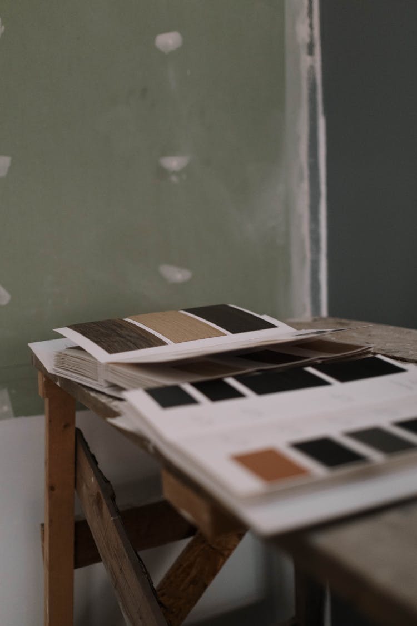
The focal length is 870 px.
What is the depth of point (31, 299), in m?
1.063
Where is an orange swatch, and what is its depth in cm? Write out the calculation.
Pixel: (270, 464)
Endpoints: (232, 457), (309, 472)
Apparent size = √((309 - 232)² + (472 - 457)²) = 78 px
Real size ≈ 4.8 cm
Distance = focal length · real size / apparent size = 870 · 4.8 / 78 = 53.5 cm
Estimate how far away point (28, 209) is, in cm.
104.9
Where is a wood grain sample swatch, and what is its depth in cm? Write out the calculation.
Pixel: (117, 335)
Endpoints: (68, 326), (167, 344)
Apparent size = √((167 - 68)² + (344 - 326)²) = 101 px
Real size ≈ 9.2 cm
Distance = focal length · real size / apparent size = 870 · 9.2 / 101 = 79.2 cm
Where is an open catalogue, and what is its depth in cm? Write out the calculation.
Pixel: (182, 347)
Endpoints: (36, 355), (367, 347)
Apparent size = √((367 - 36)² + (355 - 347)²) = 331 px
Real size ≈ 29.4 cm
Distance = focal length · real size / apparent size = 870 · 29.4 / 331 = 77.3 cm
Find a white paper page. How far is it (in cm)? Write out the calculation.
Pixel: (197, 344)
Endpoints: (56, 331), (350, 329)
Apparent size = √((350 - 56)² + (331 - 329)²) = 294 px
Real size ≈ 25.6 cm
Distance = focal length · real size / apparent size = 870 · 25.6 / 294 = 75.8 cm
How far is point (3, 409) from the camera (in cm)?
106.1
